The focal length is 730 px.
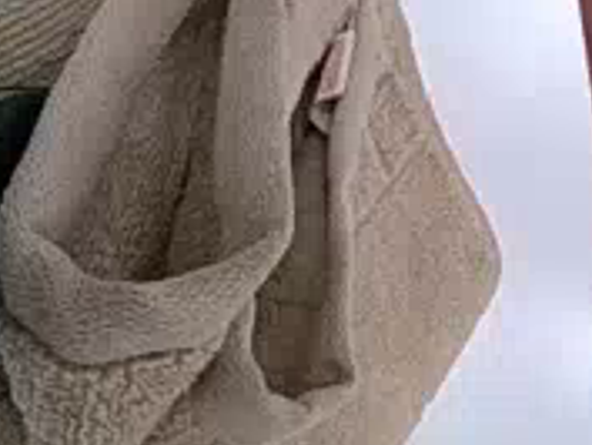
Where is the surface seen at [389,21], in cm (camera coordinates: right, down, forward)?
(4.0, -8.5, 30.6)

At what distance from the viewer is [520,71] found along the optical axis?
0.394 m

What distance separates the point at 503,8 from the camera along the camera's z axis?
0.375 m

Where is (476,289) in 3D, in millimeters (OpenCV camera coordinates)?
(97, 36, 378)

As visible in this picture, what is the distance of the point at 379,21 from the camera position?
30.1cm

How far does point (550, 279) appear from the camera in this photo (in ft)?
1.482

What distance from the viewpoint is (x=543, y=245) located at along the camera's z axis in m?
0.438

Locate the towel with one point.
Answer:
(403, 282)

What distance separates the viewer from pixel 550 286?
0.452 meters

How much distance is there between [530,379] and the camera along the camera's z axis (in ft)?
1.462

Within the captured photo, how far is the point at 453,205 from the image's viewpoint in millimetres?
353
